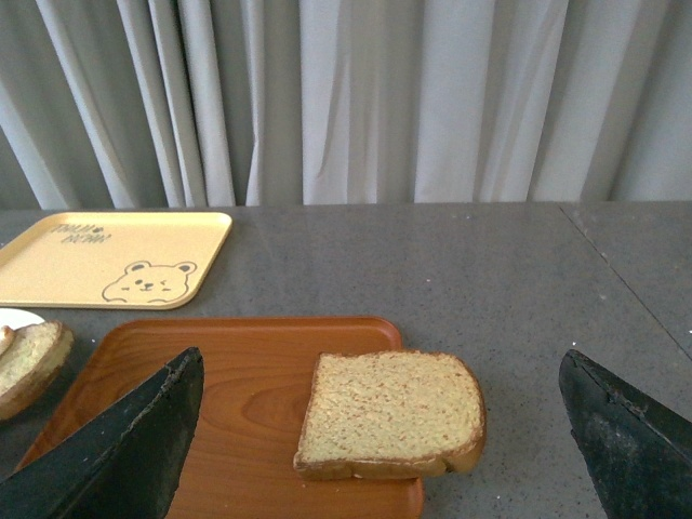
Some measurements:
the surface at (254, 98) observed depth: 615 mm
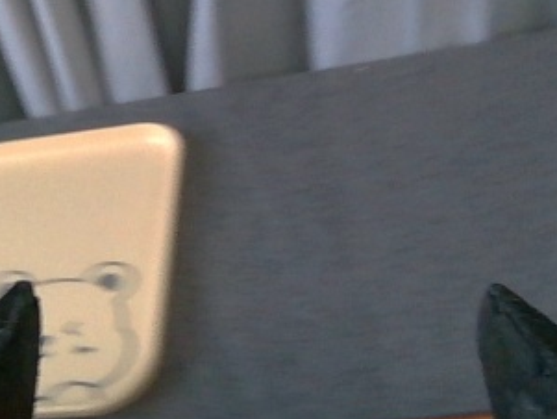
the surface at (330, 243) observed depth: 437 mm
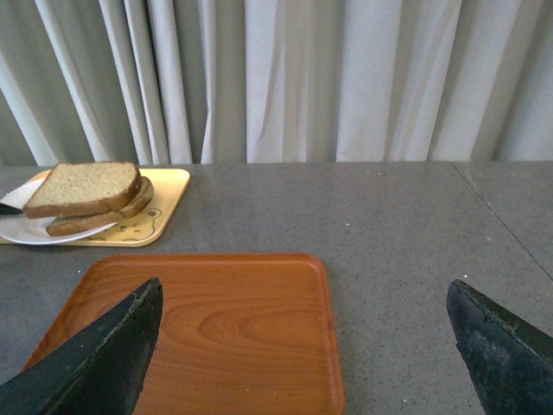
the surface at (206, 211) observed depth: 572 mm
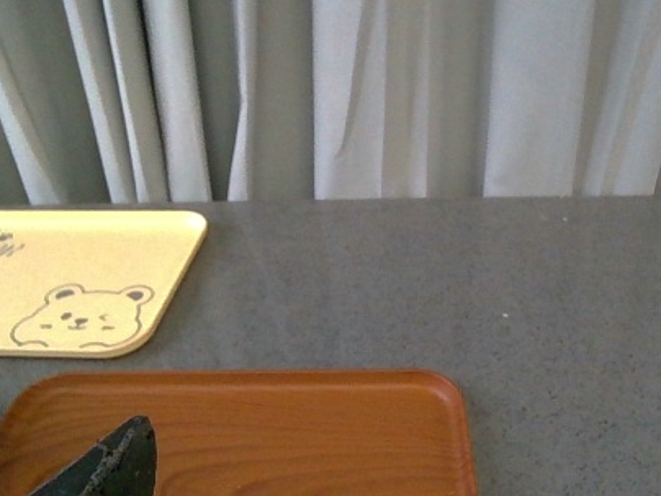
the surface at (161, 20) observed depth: 627 mm
